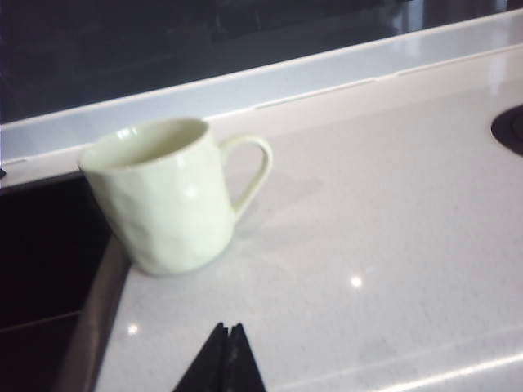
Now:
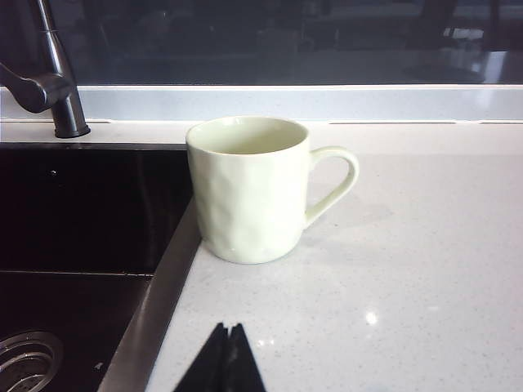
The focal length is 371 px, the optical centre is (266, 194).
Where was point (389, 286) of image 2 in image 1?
[325, 258]
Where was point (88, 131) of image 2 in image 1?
[4, 174]
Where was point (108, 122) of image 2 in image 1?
[24, 160]
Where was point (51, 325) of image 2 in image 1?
out of view
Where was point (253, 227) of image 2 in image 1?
[174, 236]
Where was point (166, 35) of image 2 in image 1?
[62, 55]
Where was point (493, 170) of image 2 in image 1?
[414, 118]
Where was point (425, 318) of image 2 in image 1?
[362, 282]
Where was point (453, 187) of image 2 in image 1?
[377, 144]
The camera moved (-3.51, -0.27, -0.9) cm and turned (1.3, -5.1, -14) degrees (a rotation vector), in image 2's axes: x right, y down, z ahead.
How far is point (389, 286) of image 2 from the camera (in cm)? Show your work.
In image 1: (325, 258)
Lens distortion: small
Corrected for the turn = (325, 258) rotated by (-1.3, 5.1, 14) degrees = (341, 284)
Disparity in x = 341 - 389 = -48 px
Pixels from centre = 341 - 266 = 75 px
Depth = (focal length · move right - pixels from centre · move ahead) / disparity = (371 · (-3.51) - 75 · (-0.9)) / (-48) = (-1302.21 - (-67.5)) / (-48) = -1234.71 / (-48) = 25.7 cm
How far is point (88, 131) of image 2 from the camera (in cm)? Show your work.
In image 1: (4, 174)
Lens distortion: small
Corrected for the turn = (4, 174) rotated by (-1.3, 5.1, 14) degrees = (62, 128)
Disparity in x = 62 - 88 = -26 px
Pixels from centre = 62 - 266 = -204 px
Depth = (focal length · move right - pixels from centre · move ahead) / disparity = (371 · (-3.51) - (-204) · (-0.9)) / (-26) = (-1302.21 - 183.6) / (-26) = -1485.81 / (-26) = 57.1 cm
